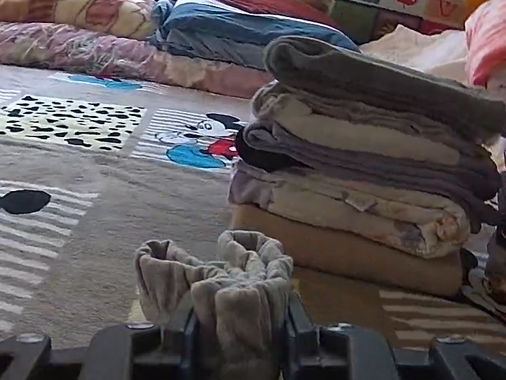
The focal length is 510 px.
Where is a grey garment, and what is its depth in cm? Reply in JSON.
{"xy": [305, 65], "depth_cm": 46.8}
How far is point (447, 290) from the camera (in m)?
0.481
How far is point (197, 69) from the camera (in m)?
1.303
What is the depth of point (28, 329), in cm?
33.3
